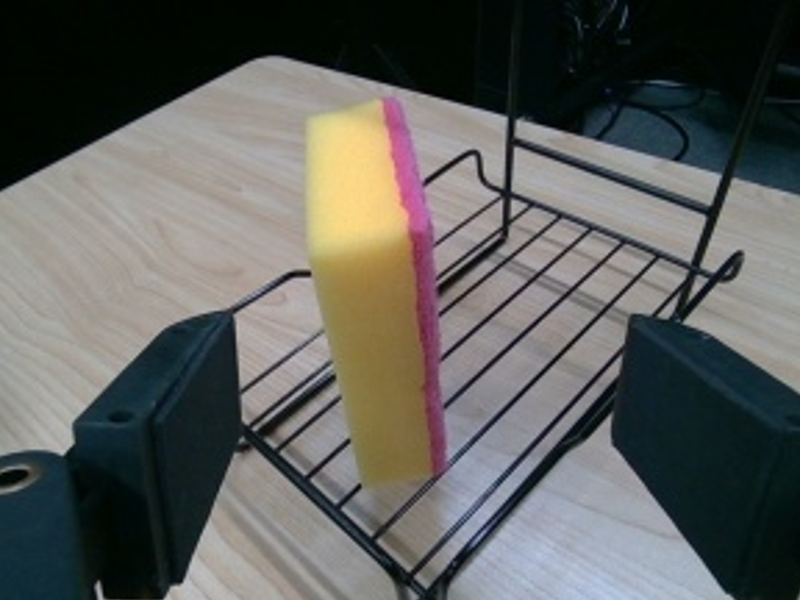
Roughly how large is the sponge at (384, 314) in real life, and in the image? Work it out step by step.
Physical size ≈ 12.3 cm
Edge pixels: (343, 109), (417, 479)
Size in pixels = √((417 − 343)² + (479 − 109)²) = 377 px
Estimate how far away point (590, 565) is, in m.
0.22
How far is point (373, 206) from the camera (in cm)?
14.2
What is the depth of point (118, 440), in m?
0.07
